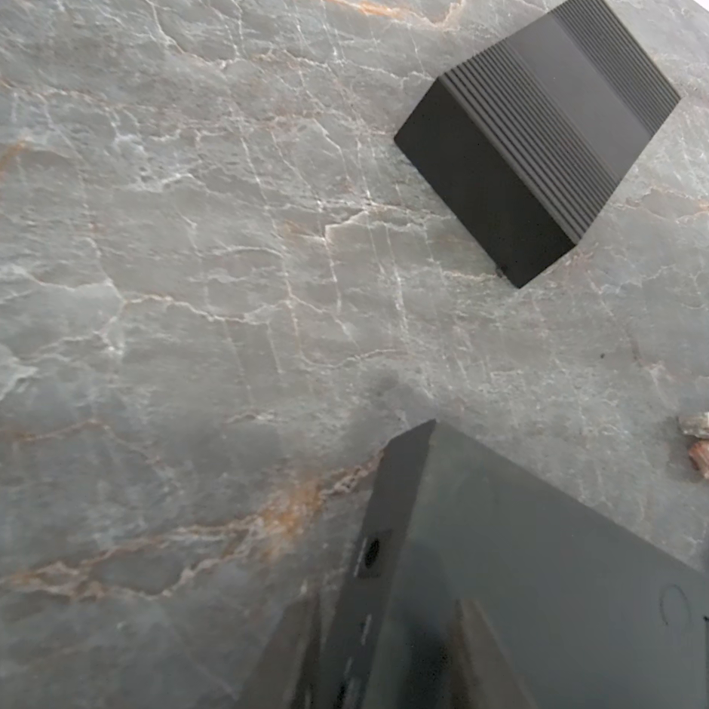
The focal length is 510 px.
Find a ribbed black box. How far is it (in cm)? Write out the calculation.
Pixel: (526, 134)
Edges: (483, 51), (606, 200)
Apparent span = √((606 - 483)² + (200 - 51)²) = 193 px
Actual span ≈ 6.4 cm
Distance from the camera = focal length × actual span / apparent span = 510 × 6.4 / 193 = 16.9 cm
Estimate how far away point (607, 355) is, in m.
0.19
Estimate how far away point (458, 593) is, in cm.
9.8
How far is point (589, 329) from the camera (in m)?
0.19
